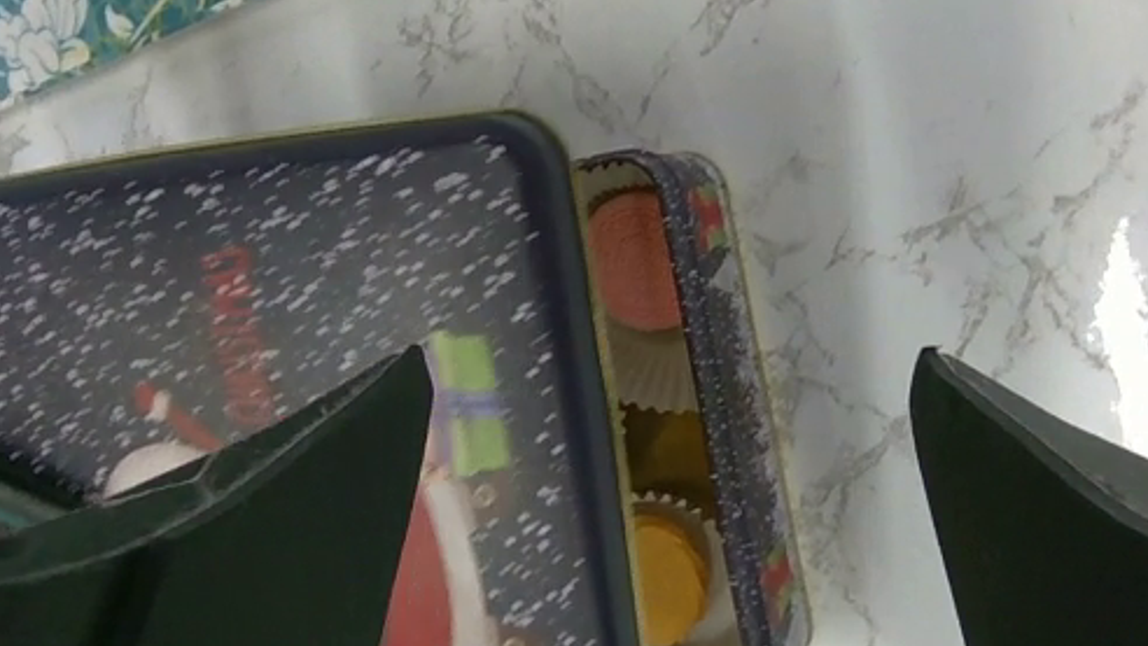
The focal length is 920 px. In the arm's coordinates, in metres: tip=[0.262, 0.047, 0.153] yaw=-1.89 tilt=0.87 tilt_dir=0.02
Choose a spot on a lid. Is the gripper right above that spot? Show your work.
Lid: pixel (134, 306)
Spot straight below the gripper: (837, 288)
Error right in the picture ≈ -0.136 m
Error up in the picture ≈ 0.004 m
Picture right, in the arm's axes = (cos(yaw), sin(yaw)) = (cos(-1.89), sin(-1.89)) = (-0.314, -0.949)
Picture up, in the arm's axes = (-sin(yaw), cos(yaw)) = (0.949, -0.314)
Move = error right × picture right + error up × picture up = -0.136 × (-0.314, -0.949) + 0.004 × (0.949, -0.314) = (0.047, 0.128) m
New position = tip + move = (0.262, 0.047) + (0.047, 0.128) = (0.309, 0.175) m
Distance to move = √(0.047² + 0.128²) = 0.136 m
Lined up (within 0.02 m)? 0.136 ≥ 0.02, so no
